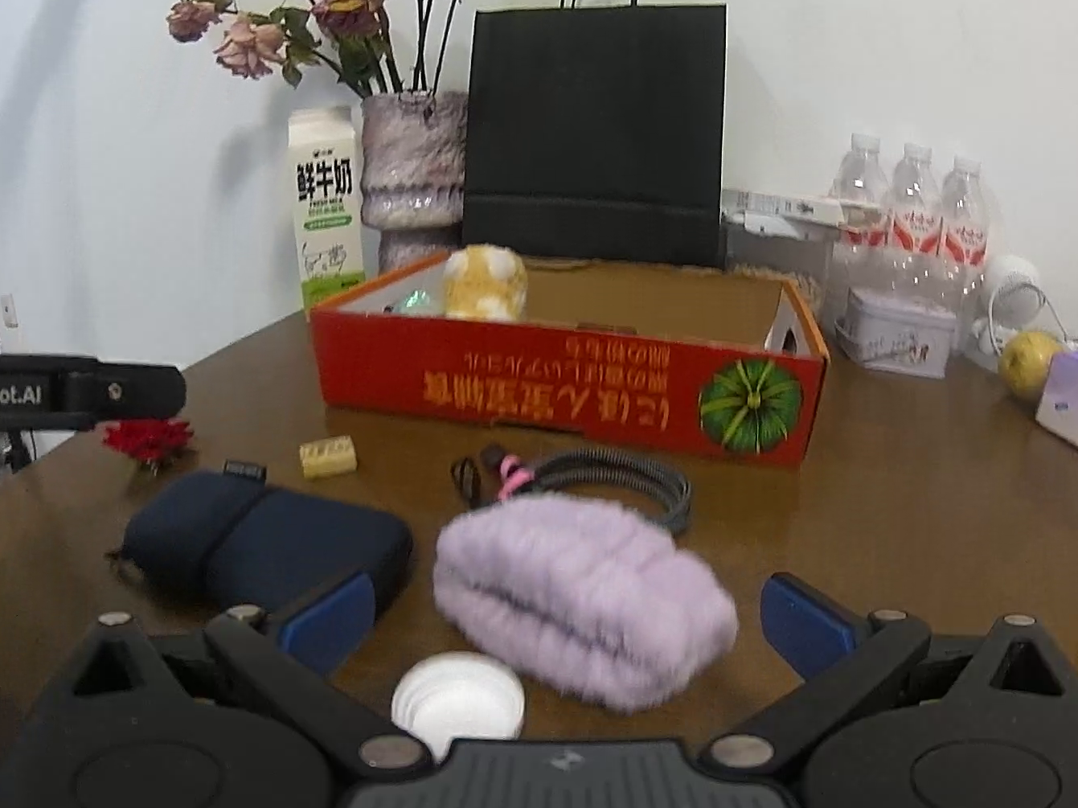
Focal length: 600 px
Is the width of the lilac fluffy pouch located at column 574, row 590 above 40mm? True or false?
True
hey which is further back, the red cardboard box located at column 694, row 361 or the lilac fluffy pouch located at column 574, row 590
The red cardboard box
Give me the direct distance from the lilac fluffy pouch located at column 574, row 590 to the red cardboard box located at column 694, row 361.
Around 178mm
